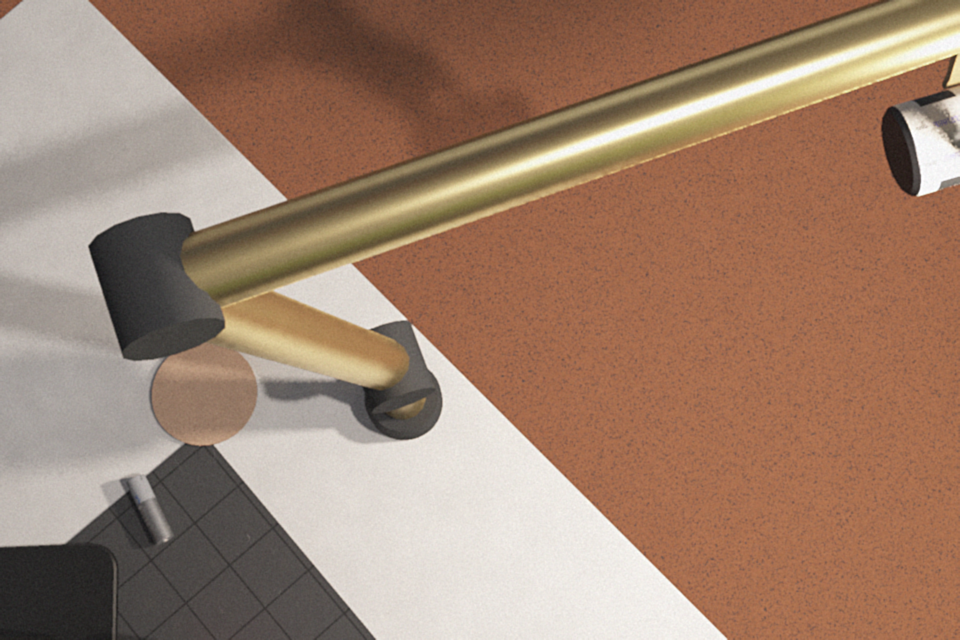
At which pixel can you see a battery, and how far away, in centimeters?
(150, 509), 120.1 centimeters

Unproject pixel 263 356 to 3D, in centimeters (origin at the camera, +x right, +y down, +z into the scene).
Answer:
(-13.4, 2.3, 80.6)

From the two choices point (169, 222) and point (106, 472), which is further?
point (106, 472)

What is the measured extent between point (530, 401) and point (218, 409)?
957 millimetres

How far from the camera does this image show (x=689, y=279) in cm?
217.8

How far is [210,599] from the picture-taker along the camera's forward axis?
120.0cm

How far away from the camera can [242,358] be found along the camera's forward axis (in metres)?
1.247

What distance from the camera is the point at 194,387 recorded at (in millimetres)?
1241

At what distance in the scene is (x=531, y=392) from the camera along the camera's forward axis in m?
2.136

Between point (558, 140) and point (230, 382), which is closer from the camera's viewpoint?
point (558, 140)

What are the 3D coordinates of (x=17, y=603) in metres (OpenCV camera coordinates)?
(-0.424, 0.260, 1.191)

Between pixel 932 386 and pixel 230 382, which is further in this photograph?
pixel 932 386

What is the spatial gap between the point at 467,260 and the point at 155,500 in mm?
1054

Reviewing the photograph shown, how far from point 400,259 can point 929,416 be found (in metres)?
0.909

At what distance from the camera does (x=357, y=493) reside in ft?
4.012

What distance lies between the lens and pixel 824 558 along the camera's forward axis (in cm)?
207.1

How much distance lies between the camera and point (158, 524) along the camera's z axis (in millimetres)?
1198

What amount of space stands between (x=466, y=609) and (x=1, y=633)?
1.394ft
